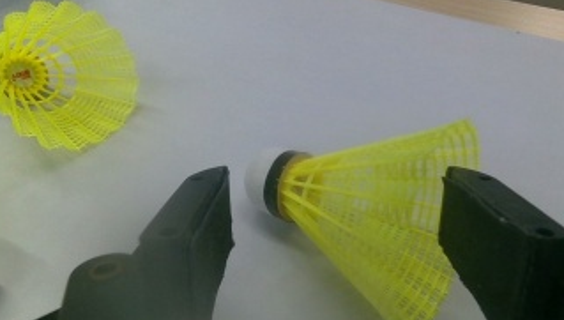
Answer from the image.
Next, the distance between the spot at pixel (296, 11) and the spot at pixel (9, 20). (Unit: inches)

7.2 inches

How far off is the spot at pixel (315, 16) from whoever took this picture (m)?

0.279 metres

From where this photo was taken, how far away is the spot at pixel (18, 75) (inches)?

8.2 inches

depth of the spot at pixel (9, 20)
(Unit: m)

0.158 metres

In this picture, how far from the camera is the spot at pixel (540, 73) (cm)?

21.7 centimetres

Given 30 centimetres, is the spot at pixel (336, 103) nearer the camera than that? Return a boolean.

true

